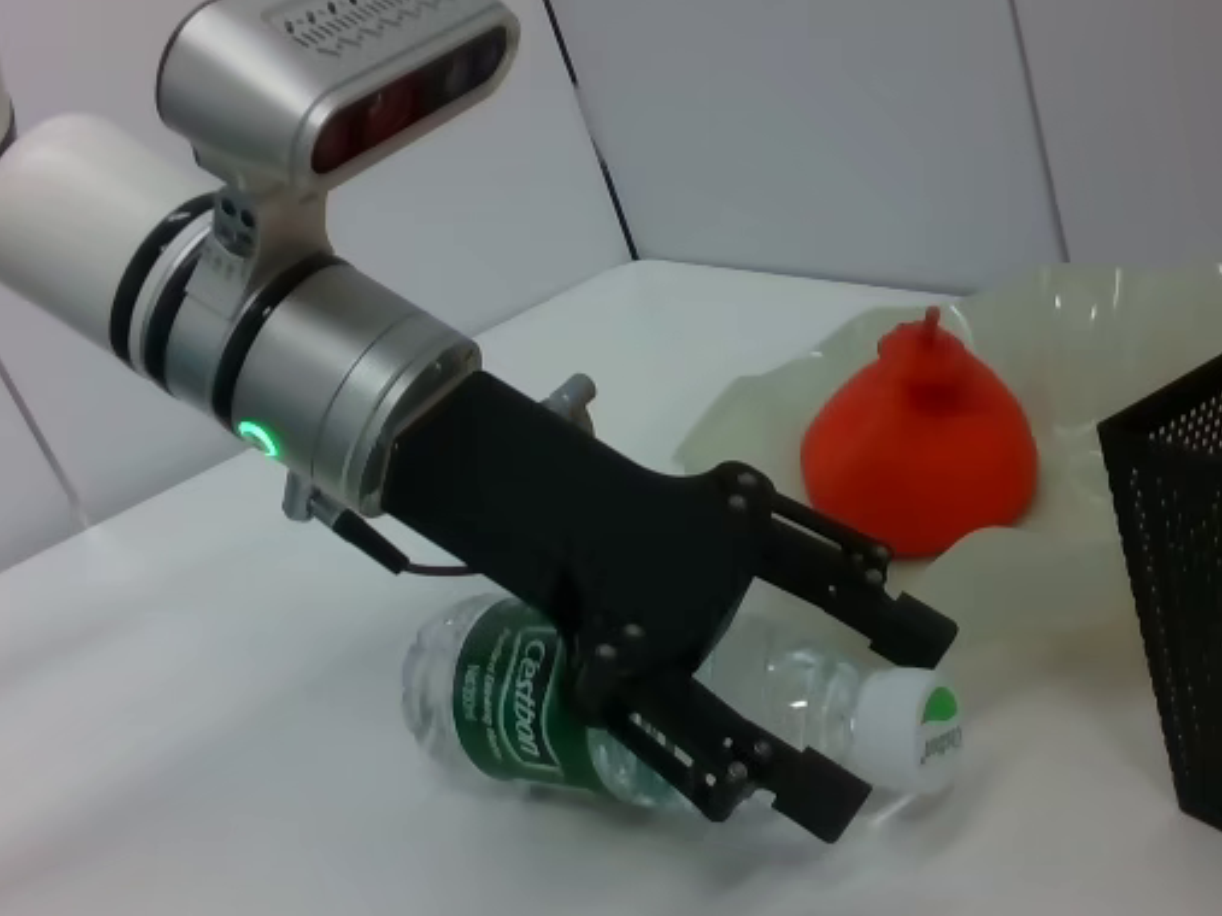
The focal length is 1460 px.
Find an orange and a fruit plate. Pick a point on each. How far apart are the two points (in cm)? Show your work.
Orange: at (924, 430), depth ≈ 50.6 cm
Fruit plate: at (1150, 341), depth ≈ 55.3 cm
Difference in the image plane ≈ 10.1 cm
Depth difference = 55.3 - 50.6 = 4.7 cm
Straight-line distance = √(difference in the image plane² + depth difference²) = √(10.1² + 4.7²) = 11.1 cm
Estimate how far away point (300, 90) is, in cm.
31.6
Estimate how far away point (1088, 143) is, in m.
0.635
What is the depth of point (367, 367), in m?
0.361
